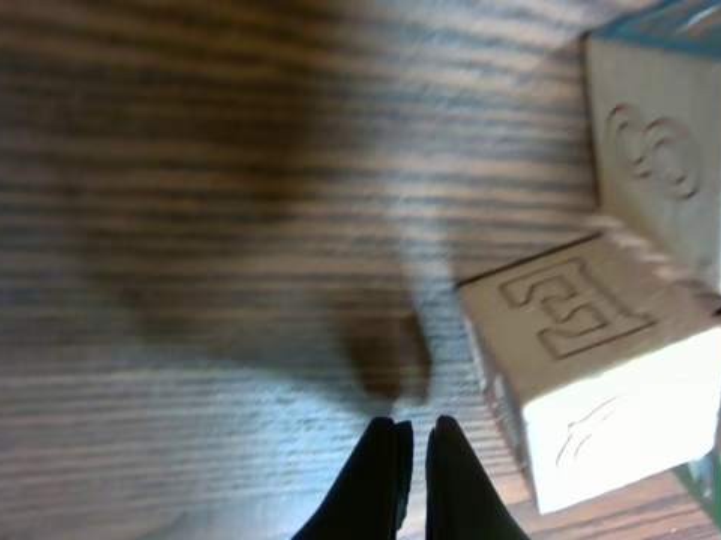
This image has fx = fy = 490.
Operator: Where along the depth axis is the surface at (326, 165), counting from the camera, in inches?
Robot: roughly 3 inches
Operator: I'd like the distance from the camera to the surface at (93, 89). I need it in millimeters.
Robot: roughly 65 millimeters
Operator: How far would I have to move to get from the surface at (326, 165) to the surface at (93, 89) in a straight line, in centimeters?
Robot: roughly 3 centimeters
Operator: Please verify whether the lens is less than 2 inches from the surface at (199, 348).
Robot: no
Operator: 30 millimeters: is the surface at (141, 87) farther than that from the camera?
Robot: yes
